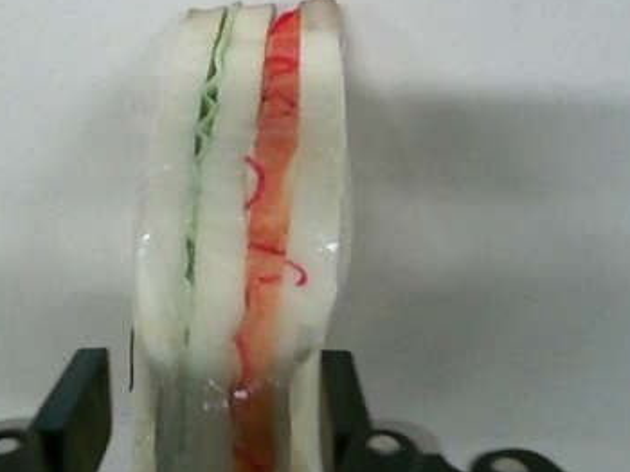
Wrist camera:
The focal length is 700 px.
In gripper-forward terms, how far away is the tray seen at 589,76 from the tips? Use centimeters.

5.9

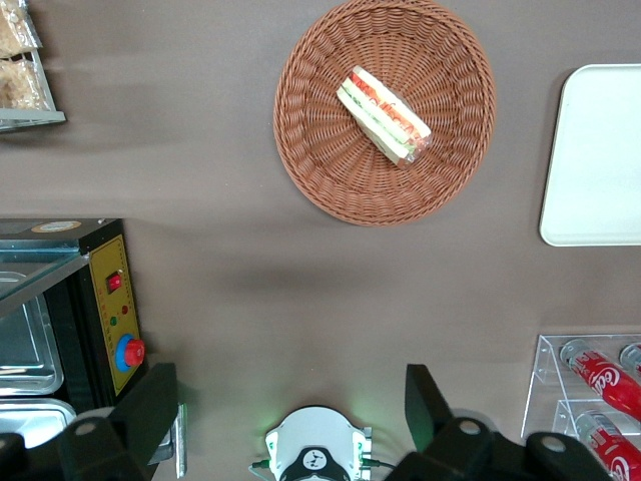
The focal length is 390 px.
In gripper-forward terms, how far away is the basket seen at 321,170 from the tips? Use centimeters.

43.2

